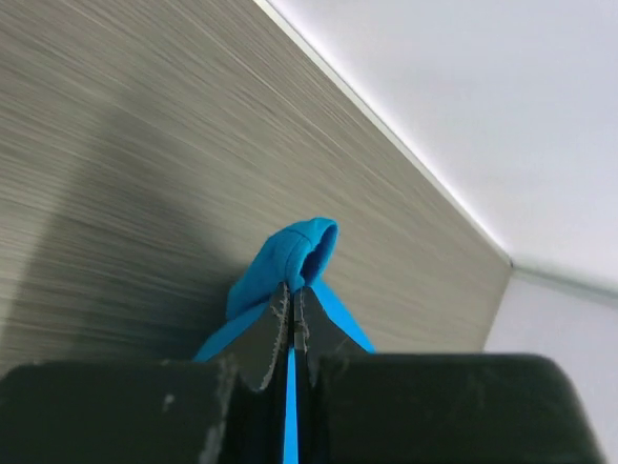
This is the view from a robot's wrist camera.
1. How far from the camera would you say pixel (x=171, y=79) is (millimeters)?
The camera sees pixel (x=171, y=79) at a depth of 262 millimeters.
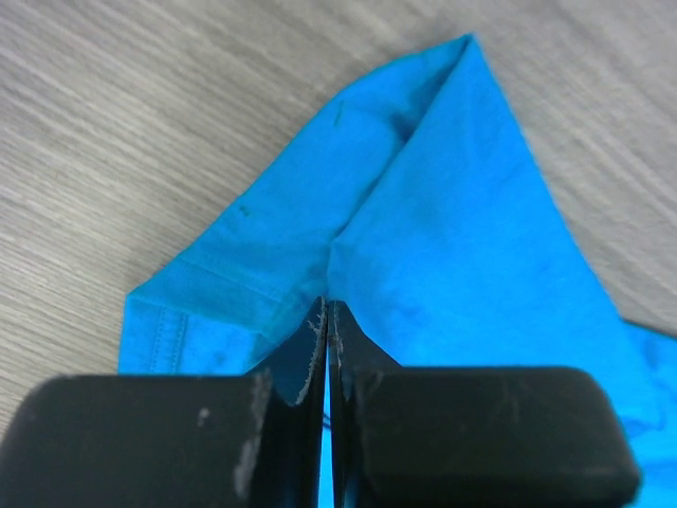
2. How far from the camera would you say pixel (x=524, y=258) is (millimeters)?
The camera sees pixel (x=524, y=258) at a depth of 160 millimeters.
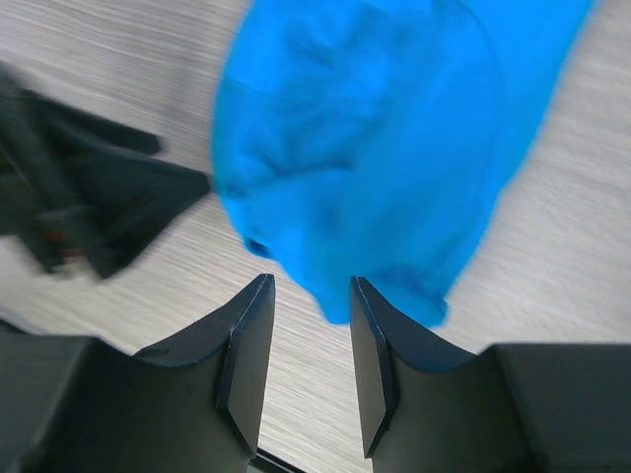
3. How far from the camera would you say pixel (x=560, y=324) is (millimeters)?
The camera sees pixel (x=560, y=324) at a depth of 240 millimeters.
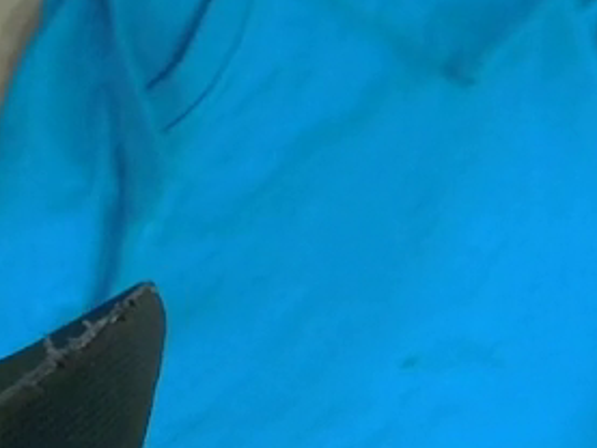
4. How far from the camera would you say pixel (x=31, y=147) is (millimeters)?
The camera sees pixel (x=31, y=147) at a depth of 283 millimeters.
